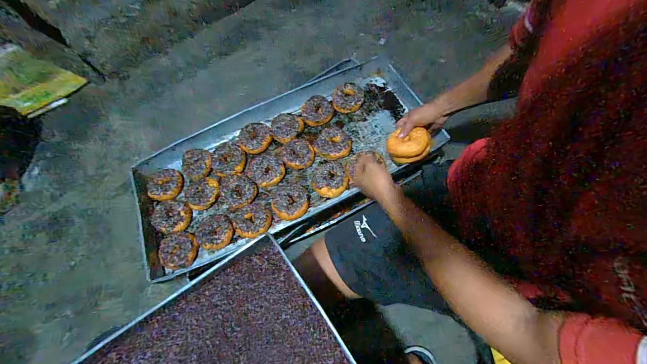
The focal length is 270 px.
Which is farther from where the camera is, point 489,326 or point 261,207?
point 261,207

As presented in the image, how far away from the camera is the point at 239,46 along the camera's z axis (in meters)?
0.846

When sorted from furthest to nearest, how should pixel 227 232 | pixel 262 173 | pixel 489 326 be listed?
pixel 262 173
pixel 227 232
pixel 489 326

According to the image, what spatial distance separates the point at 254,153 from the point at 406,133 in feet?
1.443

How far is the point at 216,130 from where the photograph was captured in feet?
2.826

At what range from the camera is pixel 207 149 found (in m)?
0.852

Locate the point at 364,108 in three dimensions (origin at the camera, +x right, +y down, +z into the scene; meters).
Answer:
(0.127, -0.227, 0.851)

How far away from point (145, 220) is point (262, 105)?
47.1 centimetres

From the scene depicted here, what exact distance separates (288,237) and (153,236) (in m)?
0.357

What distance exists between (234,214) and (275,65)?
507mm

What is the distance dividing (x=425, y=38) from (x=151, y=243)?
974mm

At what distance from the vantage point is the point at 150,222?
74.7cm

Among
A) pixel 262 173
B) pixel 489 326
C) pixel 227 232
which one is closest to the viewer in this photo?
pixel 489 326

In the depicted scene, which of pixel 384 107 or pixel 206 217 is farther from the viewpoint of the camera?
pixel 384 107

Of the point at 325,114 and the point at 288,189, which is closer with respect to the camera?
the point at 288,189

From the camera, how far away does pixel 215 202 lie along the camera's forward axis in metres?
0.765

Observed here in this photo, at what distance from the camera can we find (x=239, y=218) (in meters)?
0.727

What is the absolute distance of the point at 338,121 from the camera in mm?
839

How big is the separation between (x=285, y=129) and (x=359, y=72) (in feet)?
1.004

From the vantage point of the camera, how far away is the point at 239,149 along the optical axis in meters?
0.819

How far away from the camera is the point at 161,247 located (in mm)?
712

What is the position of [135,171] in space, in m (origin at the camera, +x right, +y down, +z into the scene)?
(-0.548, -0.031, 0.800)

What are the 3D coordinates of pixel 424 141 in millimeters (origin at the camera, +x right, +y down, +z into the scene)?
(242, -97, 654)
